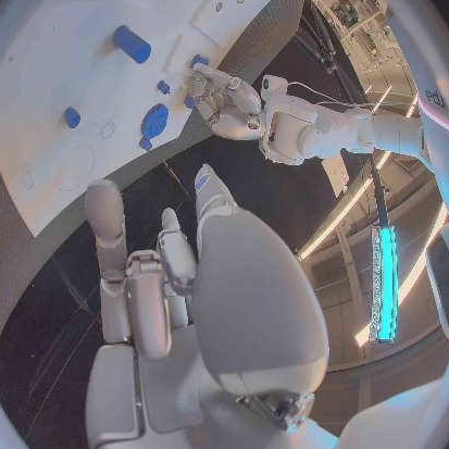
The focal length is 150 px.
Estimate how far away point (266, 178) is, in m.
1.043
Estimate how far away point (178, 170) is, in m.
1.129
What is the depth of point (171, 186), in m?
1.106
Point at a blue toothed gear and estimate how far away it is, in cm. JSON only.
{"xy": [156, 121], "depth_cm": 22.4}
